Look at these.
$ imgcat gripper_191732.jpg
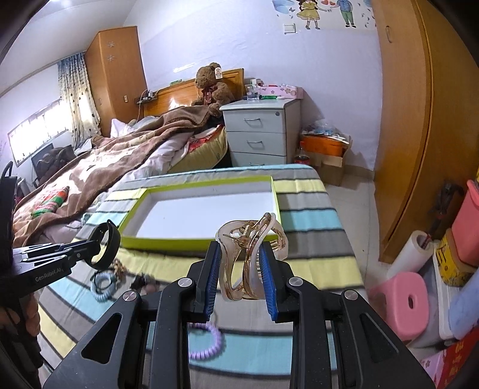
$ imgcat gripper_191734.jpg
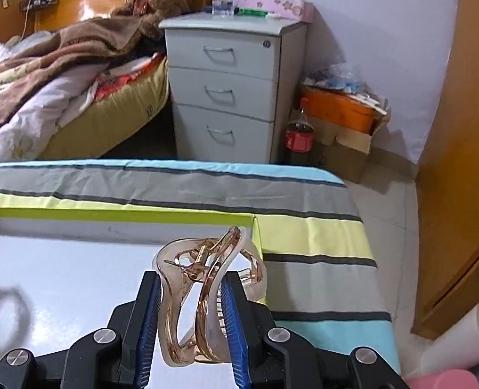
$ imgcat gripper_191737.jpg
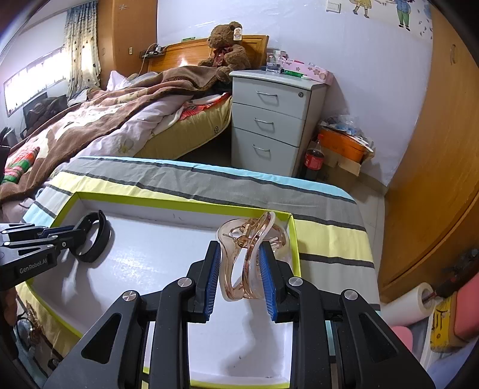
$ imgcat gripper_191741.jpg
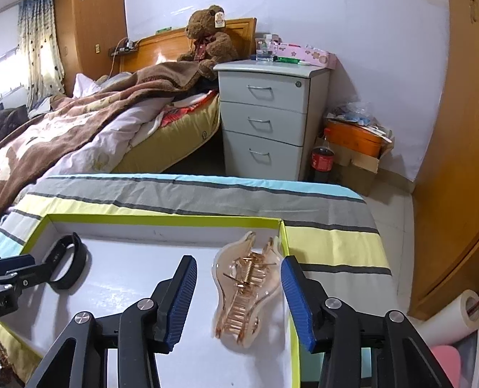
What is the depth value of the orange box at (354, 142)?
35.7 in
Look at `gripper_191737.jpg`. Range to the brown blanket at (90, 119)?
26.0 in
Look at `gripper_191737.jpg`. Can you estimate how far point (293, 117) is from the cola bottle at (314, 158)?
10.3 in
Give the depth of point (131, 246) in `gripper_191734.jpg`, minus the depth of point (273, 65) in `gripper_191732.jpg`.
-34.6 in
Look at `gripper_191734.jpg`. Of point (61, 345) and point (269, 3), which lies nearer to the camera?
point (61, 345)
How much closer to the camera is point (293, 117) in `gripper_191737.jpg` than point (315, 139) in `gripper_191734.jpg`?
13.0 in
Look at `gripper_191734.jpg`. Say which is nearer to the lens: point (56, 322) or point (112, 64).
point (56, 322)
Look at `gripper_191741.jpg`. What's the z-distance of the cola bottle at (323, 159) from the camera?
35.9 in
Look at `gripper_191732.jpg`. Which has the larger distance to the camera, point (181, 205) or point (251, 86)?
point (251, 86)
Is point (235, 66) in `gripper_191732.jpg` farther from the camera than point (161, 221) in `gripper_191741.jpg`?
yes
